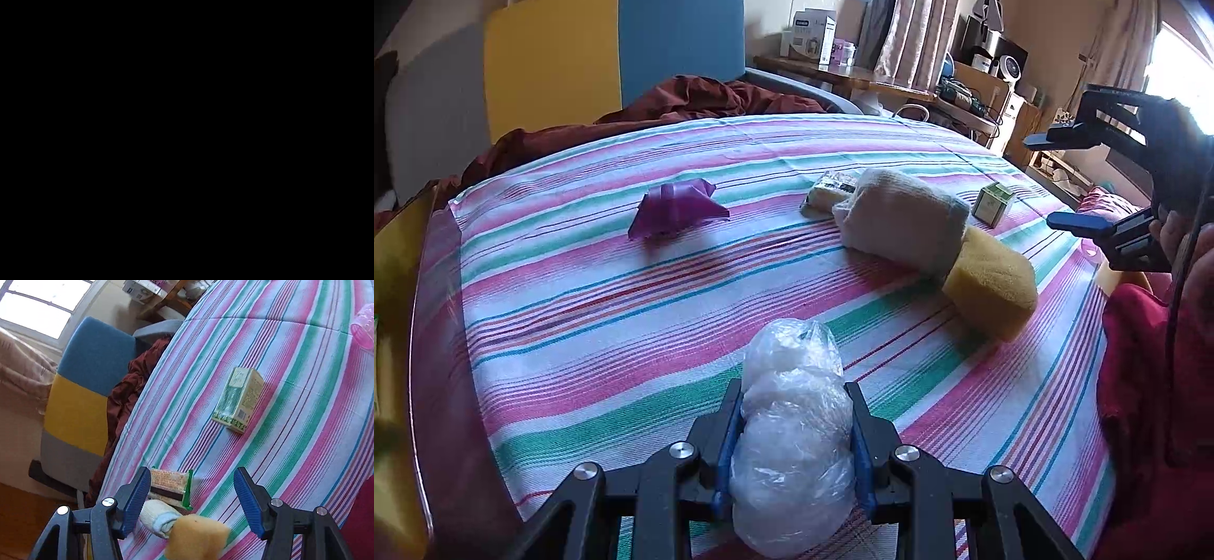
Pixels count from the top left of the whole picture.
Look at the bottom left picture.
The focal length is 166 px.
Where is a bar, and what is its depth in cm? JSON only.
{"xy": [169, 487], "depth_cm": 22.0}
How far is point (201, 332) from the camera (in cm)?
31.3
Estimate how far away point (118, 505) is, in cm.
7.3
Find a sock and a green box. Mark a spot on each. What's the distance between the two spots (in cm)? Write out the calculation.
Sock: at (160, 516), depth ≈ 17.3 cm
Green box: at (239, 399), depth ≈ 16.6 cm
Offset across the image ≈ 16.1 cm
Depth offset = 17.3 − 16.6 = 0.7 cm
Distance = √(offset across the image² + depth offset²) = √(16.1² + 0.7²) = 16.1 cm
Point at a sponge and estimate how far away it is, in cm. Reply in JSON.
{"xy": [196, 542], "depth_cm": 13.8}
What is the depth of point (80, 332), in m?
0.662
